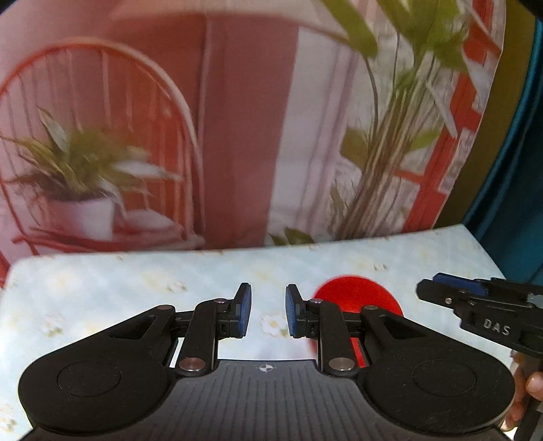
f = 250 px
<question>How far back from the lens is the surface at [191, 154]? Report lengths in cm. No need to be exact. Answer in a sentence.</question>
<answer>The range from the camera to the surface at [191, 154] is 33 cm.</answer>
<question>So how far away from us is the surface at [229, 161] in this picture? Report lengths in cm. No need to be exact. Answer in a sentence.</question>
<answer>The camera sees the surface at [229, 161] at a depth of 35 cm.</answer>
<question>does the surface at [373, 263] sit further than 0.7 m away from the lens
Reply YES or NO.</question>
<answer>NO</answer>
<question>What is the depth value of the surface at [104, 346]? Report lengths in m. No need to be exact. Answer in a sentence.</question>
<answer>The distance between the lens and the surface at [104, 346] is 0.06 m.</answer>
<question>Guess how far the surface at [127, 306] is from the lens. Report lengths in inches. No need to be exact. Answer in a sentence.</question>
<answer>From where the picture was taken, the surface at [127, 306] is about 11 in away.</answer>
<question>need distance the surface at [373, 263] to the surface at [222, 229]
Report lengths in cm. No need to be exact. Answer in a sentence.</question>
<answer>The segment joining the surface at [373, 263] and the surface at [222, 229] has a length of 26 cm.</answer>
